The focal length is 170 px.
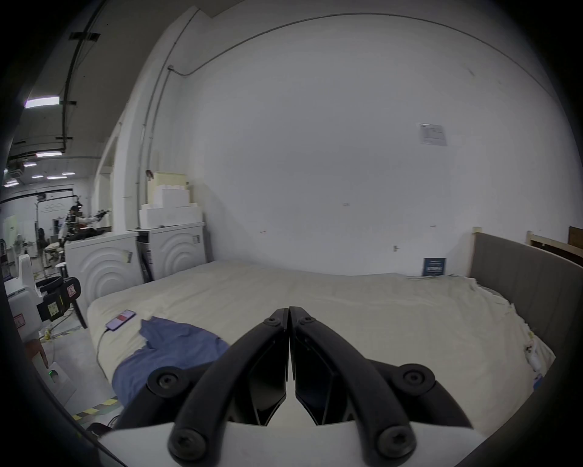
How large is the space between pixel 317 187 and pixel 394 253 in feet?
2.277

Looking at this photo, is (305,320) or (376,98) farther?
(376,98)

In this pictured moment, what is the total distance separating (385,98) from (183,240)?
6.316ft

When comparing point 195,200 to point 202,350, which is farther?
point 195,200

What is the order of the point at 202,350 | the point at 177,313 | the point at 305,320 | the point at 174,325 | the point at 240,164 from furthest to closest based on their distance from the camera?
the point at 240,164 → the point at 177,313 → the point at 174,325 → the point at 202,350 → the point at 305,320

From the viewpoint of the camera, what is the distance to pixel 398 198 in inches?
38.11

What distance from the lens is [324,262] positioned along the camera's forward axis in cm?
120.7

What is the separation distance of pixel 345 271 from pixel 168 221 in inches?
55.66

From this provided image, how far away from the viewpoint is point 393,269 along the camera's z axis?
3.367 feet

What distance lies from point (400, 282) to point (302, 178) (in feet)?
3.077

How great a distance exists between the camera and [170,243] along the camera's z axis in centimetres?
113.9

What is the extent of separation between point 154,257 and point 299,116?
4.960 ft

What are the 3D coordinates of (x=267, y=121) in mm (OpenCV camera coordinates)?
(-200, -929, 1228)

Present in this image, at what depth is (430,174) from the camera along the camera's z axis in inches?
33.62

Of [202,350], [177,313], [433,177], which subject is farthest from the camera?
[433,177]

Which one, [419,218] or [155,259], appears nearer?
[419,218]

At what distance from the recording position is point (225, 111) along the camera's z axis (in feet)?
4.501

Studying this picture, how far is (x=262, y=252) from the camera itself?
4.578ft

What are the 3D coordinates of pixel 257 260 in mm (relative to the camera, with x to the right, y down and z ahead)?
(-288, 223, 1423)

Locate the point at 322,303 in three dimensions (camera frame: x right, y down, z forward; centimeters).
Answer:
(14.1, 31.4, 73.5)

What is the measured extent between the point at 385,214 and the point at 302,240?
609mm

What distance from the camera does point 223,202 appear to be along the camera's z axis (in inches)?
58.89

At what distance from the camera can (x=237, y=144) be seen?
4.473 feet
